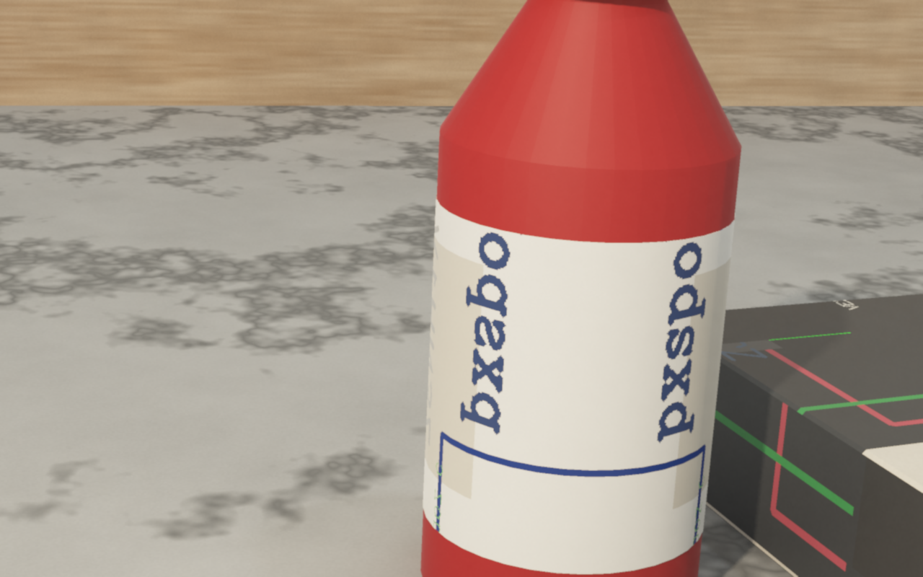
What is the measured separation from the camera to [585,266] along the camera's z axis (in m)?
0.282

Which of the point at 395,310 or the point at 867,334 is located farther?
the point at 395,310

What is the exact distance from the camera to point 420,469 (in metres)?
0.382

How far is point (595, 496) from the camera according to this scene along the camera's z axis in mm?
296

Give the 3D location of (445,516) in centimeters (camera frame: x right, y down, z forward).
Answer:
(-0.3, 4.6, 31.1)

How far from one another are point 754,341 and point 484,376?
0.326ft

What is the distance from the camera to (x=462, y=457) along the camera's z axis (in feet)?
0.997

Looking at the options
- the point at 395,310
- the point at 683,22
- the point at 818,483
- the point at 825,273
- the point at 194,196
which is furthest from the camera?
the point at 683,22

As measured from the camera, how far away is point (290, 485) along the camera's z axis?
369mm

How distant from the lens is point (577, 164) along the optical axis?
0.277 m

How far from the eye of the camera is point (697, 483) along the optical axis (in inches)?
12.20

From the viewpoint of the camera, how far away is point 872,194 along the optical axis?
0.695 meters

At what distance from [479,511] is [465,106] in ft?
0.259

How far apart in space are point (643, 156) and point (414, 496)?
0.401ft

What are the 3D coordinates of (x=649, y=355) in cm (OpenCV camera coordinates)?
(3.5, 1.3, 29.0)

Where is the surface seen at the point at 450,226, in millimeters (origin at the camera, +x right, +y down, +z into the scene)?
(-2, -12, 297)

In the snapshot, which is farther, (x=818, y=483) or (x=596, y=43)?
(x=818, y=483)

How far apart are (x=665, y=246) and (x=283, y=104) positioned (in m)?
0.571

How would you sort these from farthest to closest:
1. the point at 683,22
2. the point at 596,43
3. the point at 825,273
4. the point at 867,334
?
the point at 683,22 > the point at 825,273 > the point at 867,334 > the point at 596,43

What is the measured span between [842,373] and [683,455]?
66mm

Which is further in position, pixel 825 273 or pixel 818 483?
pixel 825 273

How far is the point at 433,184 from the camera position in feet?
2.210

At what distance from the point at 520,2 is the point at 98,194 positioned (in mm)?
307
